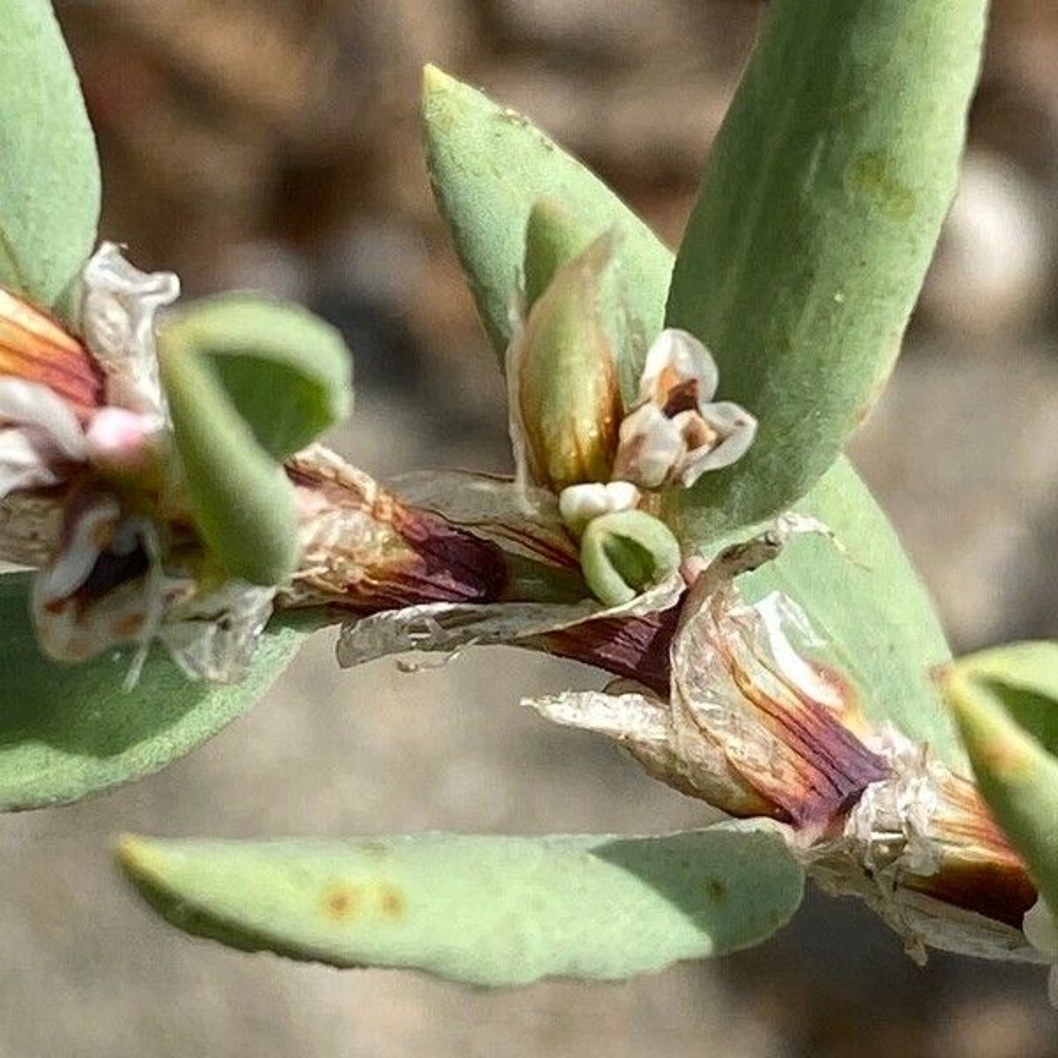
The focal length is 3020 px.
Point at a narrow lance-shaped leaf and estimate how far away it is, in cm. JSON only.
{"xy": [810, 568], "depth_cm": 8.0}
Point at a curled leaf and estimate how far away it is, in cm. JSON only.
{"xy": [228, 475], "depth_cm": 5.6}
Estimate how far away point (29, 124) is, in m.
0.07
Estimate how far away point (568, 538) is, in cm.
6.6
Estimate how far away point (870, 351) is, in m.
0.06
